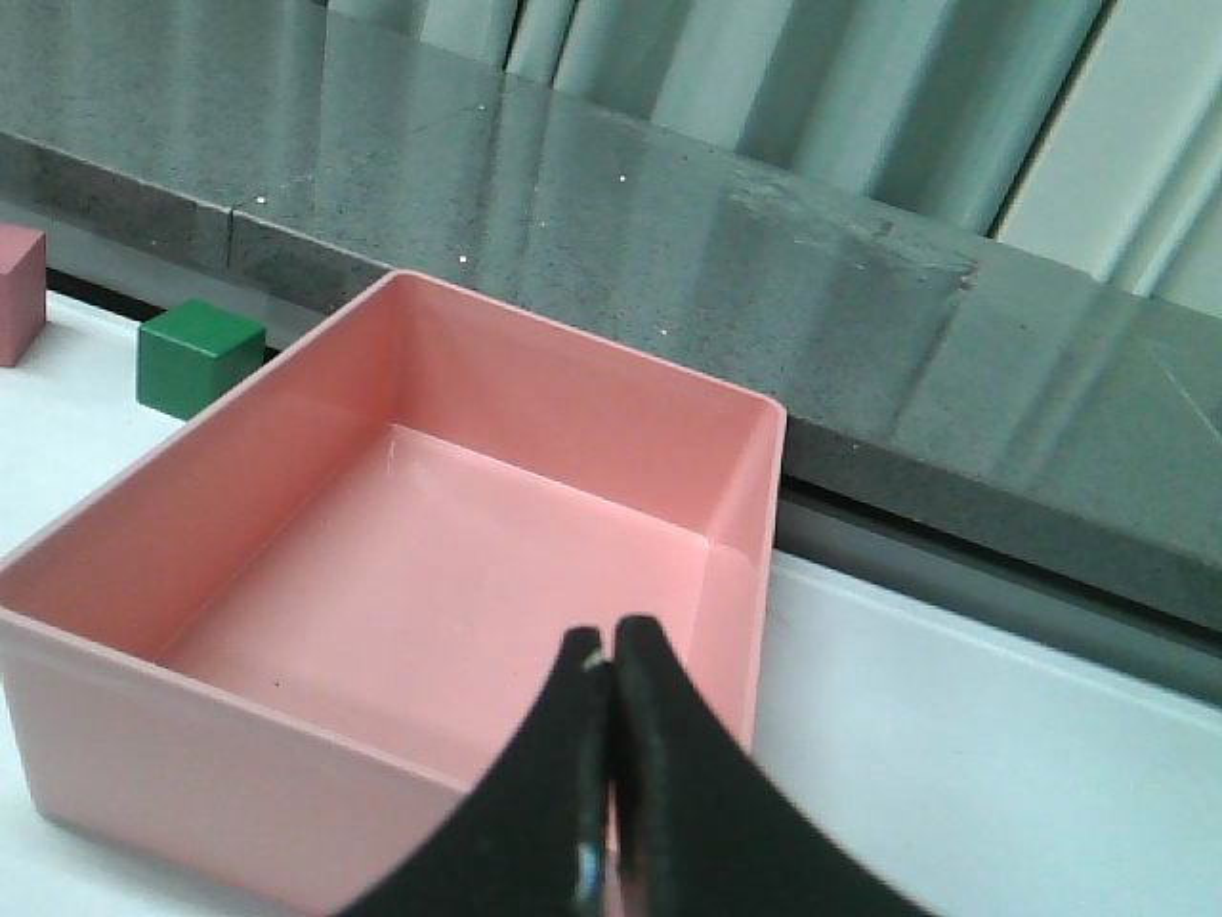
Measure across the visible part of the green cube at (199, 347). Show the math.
Physical size ≈ 6.9 cm
Edges: (173, 416), (216, 305)
Apparent size = √((216 - 173)² + (416 - 305)²) = 119 px
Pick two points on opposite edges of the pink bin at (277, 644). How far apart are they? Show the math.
Physical size ≈ 36.5 cm
Edges: (18, 736), (783, 417)
Apparent size = √((783 - 18)² + (736 - 417)²) = 829 px
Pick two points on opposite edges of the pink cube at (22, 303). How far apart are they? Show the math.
Physical size ≈ 7.2 cm
Edges: (22, 228), (22, 354)
Apparent size = 354 - 228 = 126 px
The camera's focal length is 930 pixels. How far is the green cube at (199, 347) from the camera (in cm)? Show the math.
Depth = focal length · physical size / apparent size = 930 · 6.9 / 119 = 53.9 cm
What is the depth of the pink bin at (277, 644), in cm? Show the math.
Depth = focal length · physical size / apparent size = 930 · 36.5 / 829 = 40.9 cm
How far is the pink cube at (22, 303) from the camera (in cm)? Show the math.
Depth = focal length · physical size / apparent size = 930 · 7.2 / 126 = 53.1 cm
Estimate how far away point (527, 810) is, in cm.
7.4
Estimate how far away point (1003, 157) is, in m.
1.01
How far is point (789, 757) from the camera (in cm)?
44.4
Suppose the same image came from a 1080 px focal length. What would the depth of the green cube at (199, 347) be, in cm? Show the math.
Depth = focal length · physical size / apparent size = 1080 · 6.9 / 119 = 62.6 cm
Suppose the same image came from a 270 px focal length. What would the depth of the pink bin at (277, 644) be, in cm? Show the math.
Depth = focal length · physical size / apparent size = 270 · 36.5 / 829 = 11.9 cm
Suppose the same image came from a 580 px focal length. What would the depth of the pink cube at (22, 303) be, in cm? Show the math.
Depth = focal length · physical size / apparent size = 580 · 7.2 / 126 = 33.1 cm
